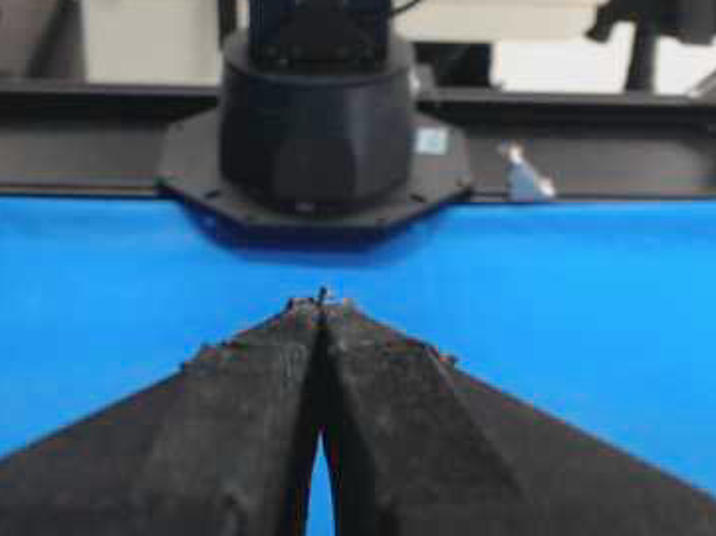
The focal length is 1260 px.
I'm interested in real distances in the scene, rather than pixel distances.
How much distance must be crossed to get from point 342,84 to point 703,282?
0.820ft

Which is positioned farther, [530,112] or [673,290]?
[530,112]

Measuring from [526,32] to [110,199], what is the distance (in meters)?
0.767

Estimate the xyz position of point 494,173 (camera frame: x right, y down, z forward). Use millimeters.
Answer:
(98, -68, 914)

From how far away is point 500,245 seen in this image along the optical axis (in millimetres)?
812

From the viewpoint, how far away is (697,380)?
0.683 metres

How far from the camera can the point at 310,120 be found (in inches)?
31.16

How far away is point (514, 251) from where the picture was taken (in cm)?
80.6

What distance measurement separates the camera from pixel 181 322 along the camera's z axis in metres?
0.722

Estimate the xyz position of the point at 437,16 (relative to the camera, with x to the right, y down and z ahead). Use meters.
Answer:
(0.092, -0.292, 1.483)

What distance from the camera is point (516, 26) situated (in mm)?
1492

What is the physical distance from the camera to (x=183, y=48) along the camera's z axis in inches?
60.89

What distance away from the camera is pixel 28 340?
2.297 feet

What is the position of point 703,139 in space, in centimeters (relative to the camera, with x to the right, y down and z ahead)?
(26.3, -9.8, 98.1)

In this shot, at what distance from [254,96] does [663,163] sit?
325mm

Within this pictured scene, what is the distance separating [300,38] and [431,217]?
15.1 cm

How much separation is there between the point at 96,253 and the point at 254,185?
0.114 m

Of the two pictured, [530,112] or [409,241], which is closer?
[409,241]

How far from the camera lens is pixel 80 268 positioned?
2.531ft

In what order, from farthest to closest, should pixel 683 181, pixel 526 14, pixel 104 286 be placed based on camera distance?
pixel 526 14 → pixel 683 181 → pixel 104 286

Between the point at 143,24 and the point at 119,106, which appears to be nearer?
the point at 119,106

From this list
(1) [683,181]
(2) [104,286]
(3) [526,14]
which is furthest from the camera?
(3) [526,14]

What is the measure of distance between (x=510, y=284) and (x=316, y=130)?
0.155 meters
